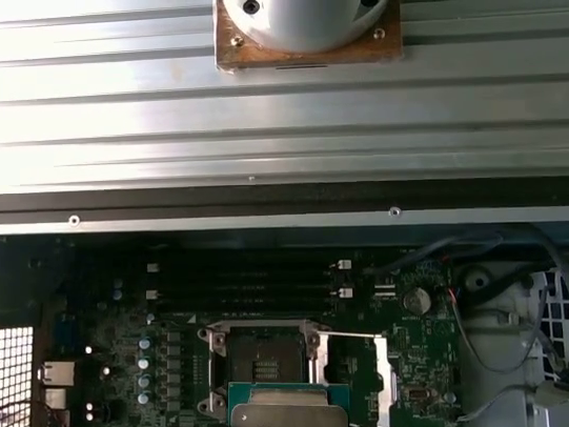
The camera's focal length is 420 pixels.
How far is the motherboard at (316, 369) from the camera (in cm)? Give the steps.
Real size ≈ 28.0 cm
Opposite edges: (75, 369), (459, 370)
Size in the image = sqrt((459 - 75)^2 + (370 - 369)^2) = 384 px
Depth = focal length * real size / size in the image = 420 * 28.0 / 384 = 30.6 cm
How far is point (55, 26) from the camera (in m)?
0.38
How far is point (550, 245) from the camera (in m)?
0.22
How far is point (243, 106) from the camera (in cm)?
36.0
